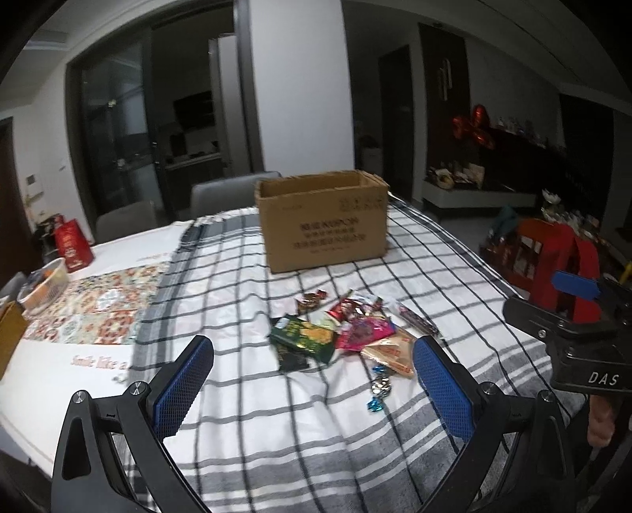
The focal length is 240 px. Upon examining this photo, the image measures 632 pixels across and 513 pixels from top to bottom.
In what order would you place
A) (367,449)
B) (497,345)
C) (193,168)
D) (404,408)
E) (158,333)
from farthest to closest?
(193,168) → (158,333) → (497,345) → (404,408) → (367,449)

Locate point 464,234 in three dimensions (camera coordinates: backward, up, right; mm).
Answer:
(-2036, 335, 1481)

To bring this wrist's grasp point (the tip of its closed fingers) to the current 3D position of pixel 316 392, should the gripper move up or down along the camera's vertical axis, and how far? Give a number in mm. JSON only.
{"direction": "down", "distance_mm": 104}

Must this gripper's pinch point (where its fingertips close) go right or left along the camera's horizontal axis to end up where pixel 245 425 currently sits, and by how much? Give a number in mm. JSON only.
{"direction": "left", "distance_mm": 74}

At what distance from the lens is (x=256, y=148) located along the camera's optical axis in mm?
1367

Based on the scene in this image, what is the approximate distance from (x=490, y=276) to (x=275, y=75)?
4.947ft

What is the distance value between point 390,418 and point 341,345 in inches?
4.23

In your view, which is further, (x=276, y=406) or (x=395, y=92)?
(x=395, y=92)

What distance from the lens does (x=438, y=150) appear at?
7.182 feet

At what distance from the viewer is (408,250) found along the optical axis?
19.55 inches

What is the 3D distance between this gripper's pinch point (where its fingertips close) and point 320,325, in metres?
0.207

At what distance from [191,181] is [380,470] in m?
3.766

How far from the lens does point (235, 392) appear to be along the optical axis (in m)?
0.255

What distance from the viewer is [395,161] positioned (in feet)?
9.930

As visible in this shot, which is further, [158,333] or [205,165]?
[205,165]

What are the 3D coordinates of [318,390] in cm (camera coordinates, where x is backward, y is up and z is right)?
(-24.8, -13.6, 0.6)

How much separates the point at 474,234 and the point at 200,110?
388.6 cm

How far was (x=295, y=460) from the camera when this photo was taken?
0.600 feet

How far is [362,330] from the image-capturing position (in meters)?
0.283

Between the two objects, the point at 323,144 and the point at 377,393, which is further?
the point at 323,144

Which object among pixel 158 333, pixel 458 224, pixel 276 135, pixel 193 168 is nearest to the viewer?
pixel 158 333

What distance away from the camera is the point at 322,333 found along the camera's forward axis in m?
0.311

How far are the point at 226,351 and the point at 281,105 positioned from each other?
1.447 m

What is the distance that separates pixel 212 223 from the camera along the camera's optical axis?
29.11 inches

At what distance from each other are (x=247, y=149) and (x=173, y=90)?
263.6 centimetres

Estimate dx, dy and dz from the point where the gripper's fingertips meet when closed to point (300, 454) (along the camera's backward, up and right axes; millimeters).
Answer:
(-58, -150, -13)

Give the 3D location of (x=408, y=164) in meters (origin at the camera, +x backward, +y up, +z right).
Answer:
(-2.709, 1.318, 1.208)
